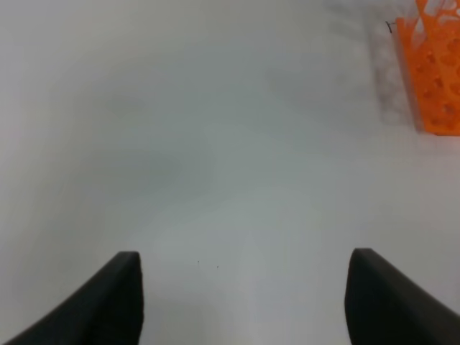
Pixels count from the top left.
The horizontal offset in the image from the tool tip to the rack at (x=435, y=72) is 0.205 meters to the right.
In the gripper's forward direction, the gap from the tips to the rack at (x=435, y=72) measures 0.355 meters.
